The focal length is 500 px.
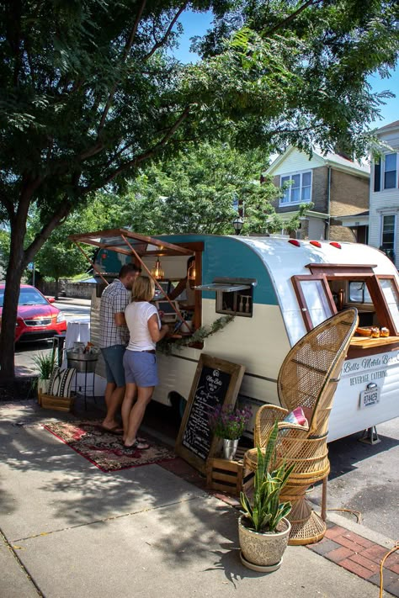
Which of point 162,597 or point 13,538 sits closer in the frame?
point 162,597

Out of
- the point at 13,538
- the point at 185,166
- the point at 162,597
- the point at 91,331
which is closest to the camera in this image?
the point at 162,597

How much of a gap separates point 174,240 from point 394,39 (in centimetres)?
360

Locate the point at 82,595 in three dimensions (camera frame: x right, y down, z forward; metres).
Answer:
(-0.68, 1.72, 2.93)

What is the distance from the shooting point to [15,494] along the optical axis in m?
4.18

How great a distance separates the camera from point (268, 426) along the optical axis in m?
4.04

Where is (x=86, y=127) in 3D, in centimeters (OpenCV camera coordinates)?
(-146, -222, 653)

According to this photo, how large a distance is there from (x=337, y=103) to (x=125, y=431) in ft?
15.5

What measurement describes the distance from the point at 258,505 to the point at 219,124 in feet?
19.5

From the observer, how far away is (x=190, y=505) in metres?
4.16

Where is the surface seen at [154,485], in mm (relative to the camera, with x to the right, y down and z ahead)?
(-400, 1661, 4484)

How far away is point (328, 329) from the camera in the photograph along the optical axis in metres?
4.13

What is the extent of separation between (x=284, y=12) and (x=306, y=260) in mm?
4303

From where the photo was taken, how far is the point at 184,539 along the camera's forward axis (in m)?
3.61

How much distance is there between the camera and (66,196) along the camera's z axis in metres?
7.71

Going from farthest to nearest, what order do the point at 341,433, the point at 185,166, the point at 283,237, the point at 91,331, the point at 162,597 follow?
the point at 185,166 → the point at 91,331 → the point at 283,237 → the point at 341,433 → the point at 162,597

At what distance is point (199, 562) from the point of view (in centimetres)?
335

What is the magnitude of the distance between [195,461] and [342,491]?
57.2 inches

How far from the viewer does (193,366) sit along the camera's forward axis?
583cm

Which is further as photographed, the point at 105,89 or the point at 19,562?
the point at 105,89

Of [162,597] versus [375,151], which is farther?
[375,151]

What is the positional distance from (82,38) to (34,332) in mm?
7958

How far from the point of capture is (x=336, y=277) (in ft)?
18.5
